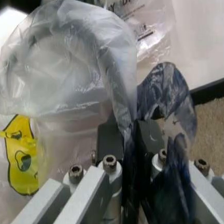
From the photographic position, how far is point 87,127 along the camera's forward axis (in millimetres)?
151

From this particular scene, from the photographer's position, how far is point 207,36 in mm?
453

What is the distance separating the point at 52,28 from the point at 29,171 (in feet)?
0.377

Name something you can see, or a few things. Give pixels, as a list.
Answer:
- smiley-printed film (60,84)

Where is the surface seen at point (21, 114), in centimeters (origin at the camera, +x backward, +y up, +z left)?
(-17.7, -0.2, 9.7)

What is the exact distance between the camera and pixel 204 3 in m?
0.418

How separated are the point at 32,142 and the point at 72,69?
0.273ft

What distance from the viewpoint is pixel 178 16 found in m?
0.432

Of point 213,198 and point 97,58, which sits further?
point 97,58

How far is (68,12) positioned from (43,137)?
0.091 m

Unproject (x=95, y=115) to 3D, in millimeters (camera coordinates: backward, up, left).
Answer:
(-147, -2, 14)

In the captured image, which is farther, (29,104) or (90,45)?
(29,104)

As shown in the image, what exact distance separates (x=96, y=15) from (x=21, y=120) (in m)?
0.121

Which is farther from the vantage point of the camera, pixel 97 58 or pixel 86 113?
pixel 86 113

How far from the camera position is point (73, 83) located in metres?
0.146

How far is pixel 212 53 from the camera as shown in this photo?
474 millimetres

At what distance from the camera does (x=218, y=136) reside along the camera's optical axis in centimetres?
46.4

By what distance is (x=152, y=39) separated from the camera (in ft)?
1.329
